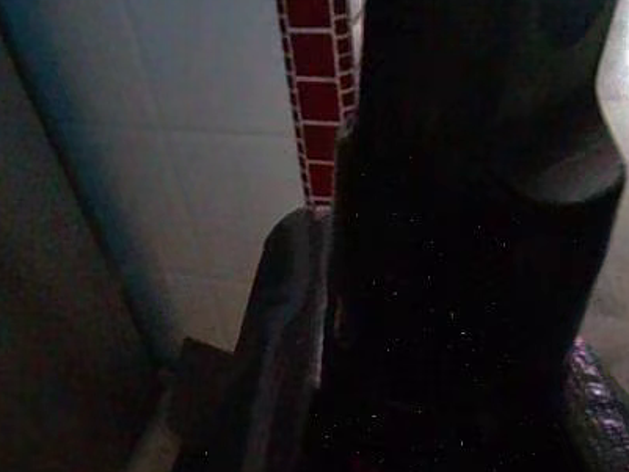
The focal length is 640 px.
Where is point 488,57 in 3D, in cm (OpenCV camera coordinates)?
(1.7, -1.8, 6.3)

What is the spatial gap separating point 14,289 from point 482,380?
28.80 inches

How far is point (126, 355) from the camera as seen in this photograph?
2.871ft

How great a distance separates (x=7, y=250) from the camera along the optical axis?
0.695 metres

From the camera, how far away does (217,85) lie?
28.33 inches

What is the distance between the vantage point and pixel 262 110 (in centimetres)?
71.5

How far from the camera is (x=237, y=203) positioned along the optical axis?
31.84 inches

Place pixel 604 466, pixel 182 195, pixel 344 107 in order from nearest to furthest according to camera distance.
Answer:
pixel 604 466
pixel 344 107
pixel 182 195

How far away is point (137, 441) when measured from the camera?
0.909m

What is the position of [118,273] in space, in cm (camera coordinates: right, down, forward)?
(-28.9, 5.7, 97.1)

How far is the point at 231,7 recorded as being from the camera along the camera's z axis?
0.657m

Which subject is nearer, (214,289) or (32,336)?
(32,336)

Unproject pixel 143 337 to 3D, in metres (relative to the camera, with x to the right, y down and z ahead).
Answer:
(-0.238, 0.143, 0.910)

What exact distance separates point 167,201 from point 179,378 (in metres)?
0.293

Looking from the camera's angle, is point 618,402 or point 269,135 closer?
point 618,402

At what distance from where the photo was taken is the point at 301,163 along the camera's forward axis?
0.731 metres

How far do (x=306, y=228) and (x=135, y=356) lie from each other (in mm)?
854

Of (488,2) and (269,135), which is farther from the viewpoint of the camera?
(269,135)

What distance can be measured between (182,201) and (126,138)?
0.102m

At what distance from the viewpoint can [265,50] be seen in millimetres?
671

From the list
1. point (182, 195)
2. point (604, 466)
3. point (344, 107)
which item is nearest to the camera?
point (604, 466)
